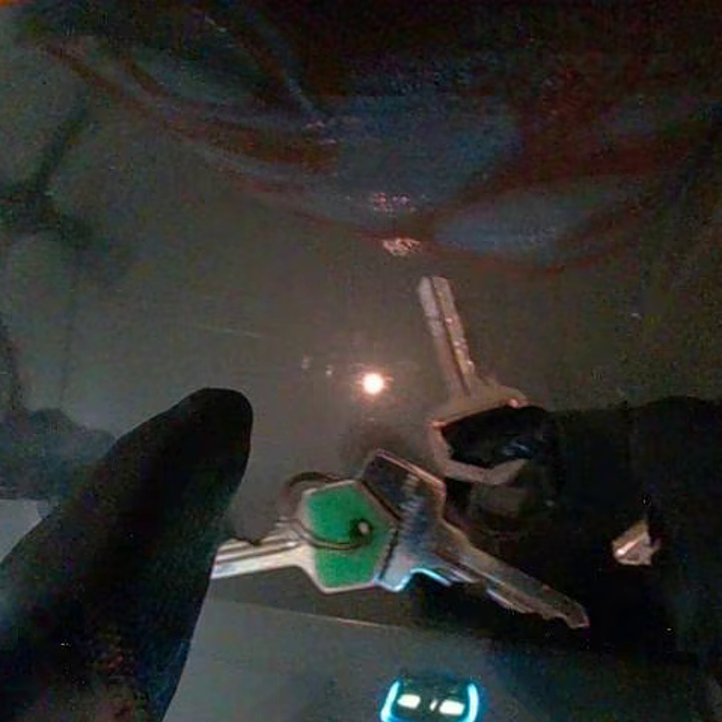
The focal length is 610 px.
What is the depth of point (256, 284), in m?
0.152
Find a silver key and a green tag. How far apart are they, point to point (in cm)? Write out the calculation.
Silver key: pixel (474, 395), depth: about 12.5 cm
Green tag: pixel (339, 508), depth: about 11.8 cm
Gap in the image plane: about 3.4 cm
Depth gap = 12.5 - 11.8 = 0.7 cm
Total distance = sqrt(gap in the image plane^2 + depth gap^2) = sqrt(3.4^2 + 0.7^2) = 3.5 cm
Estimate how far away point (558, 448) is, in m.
0.125
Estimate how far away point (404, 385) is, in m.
0.135
